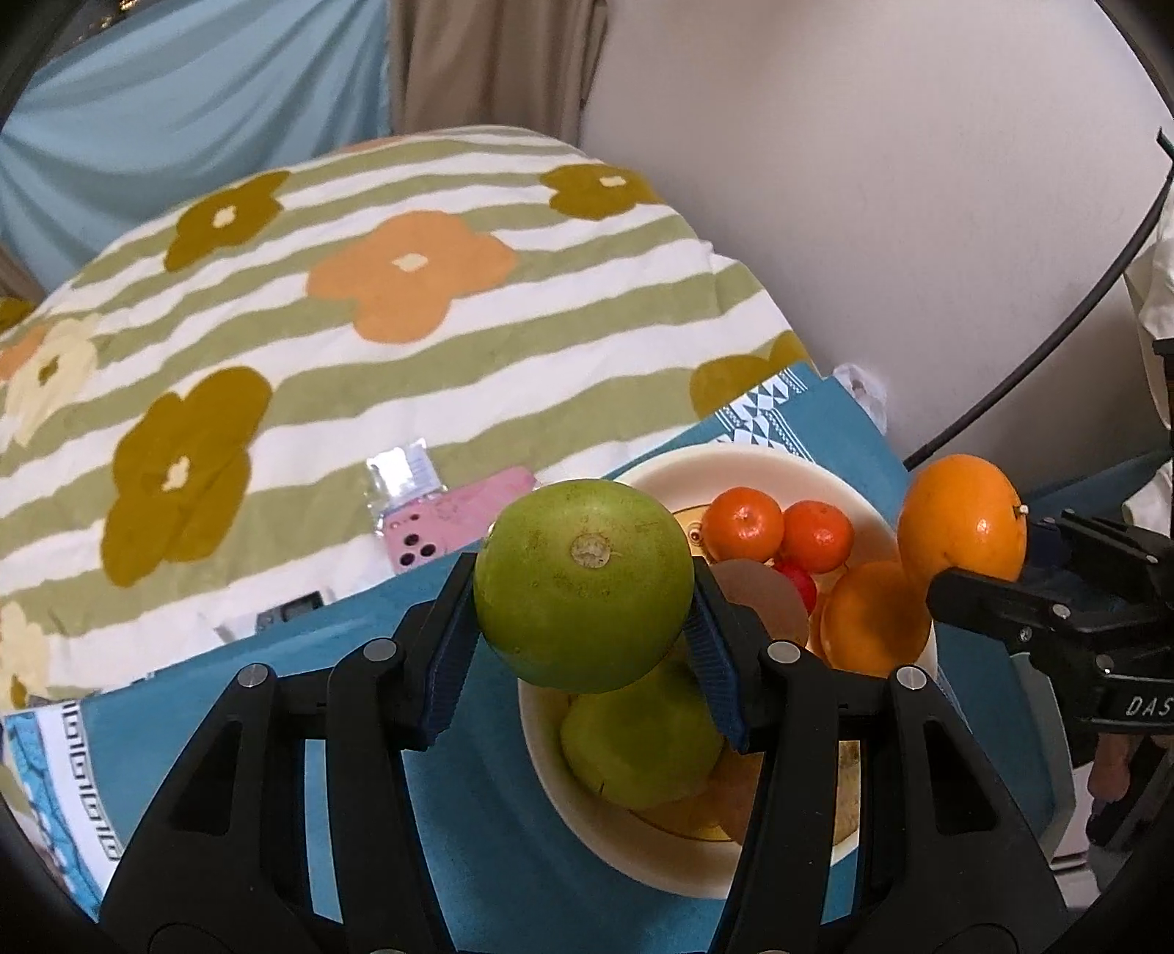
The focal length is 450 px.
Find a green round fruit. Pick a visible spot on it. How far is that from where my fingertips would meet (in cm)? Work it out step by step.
Where the fingertips would meet: pixel (583, 567), depth ≈ 13.1 cm
Green round fruit: pixel (585, 568), depth ≈ 8.4 cm
Forward = object depth - fingertip depth = 8.4 - 13.1 = -4.7 cm
Right of the fingertips ≈ 0.0 cm
Down from the fingertips ≈ -1.2 cm
Distance = sqrt(forward^2 + right^2 + down^2) = sqrt((-4.7)^2 + 0.0^2 + (-1.2)^2) = 4.9 cm
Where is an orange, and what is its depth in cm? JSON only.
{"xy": [874, 627], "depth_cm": 14.8}
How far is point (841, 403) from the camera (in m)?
0.271
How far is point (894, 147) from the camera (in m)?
0.453
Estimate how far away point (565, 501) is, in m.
0.095
